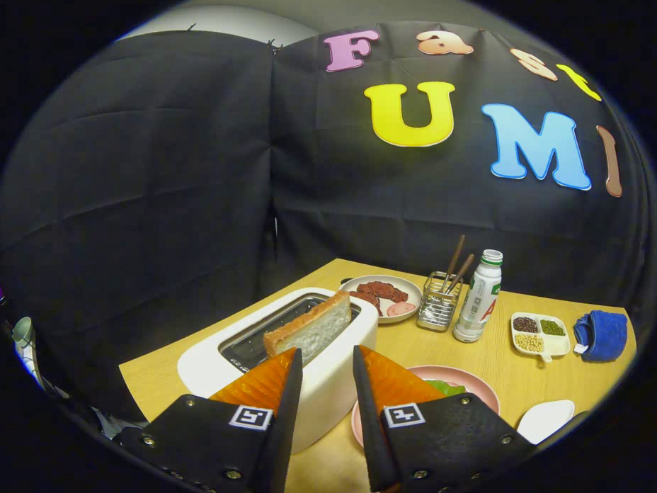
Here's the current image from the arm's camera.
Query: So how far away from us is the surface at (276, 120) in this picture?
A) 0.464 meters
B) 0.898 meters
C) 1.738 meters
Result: B)
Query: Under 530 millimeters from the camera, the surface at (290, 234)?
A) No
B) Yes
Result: A)
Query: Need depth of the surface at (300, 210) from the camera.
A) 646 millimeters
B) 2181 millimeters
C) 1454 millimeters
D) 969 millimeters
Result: D)
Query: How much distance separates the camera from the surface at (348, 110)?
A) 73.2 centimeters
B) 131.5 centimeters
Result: A)
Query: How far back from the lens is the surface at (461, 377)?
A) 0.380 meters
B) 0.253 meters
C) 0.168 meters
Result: B)
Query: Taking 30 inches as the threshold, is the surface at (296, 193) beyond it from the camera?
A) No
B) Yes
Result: B)
